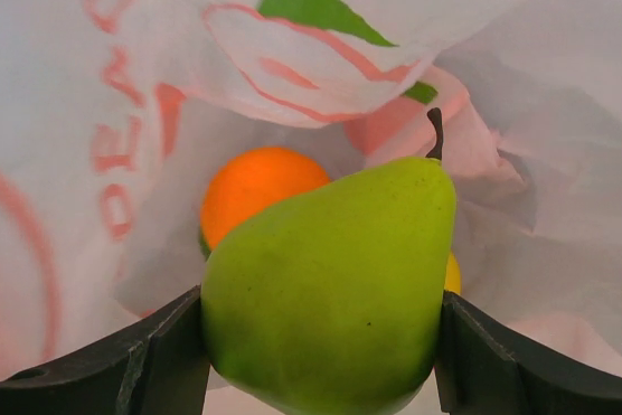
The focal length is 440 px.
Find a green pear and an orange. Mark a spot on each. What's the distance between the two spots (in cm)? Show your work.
Green pear: at (329, 291), depth ≈ 10.6 cm
Orange: at (256, 190), depth ≈ 23.8 cm
Offset in the image plane ≈ 5.8 cm
Depth offset = 23.8 - 10.6 = 13.2 cm
Straight-line distance = √(offset in the image plane² + depth offset²) = √(5.8² + 13.2²) = 14.4 cm
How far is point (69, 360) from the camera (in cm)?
8.3
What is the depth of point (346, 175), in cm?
28.0
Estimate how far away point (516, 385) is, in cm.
8.4
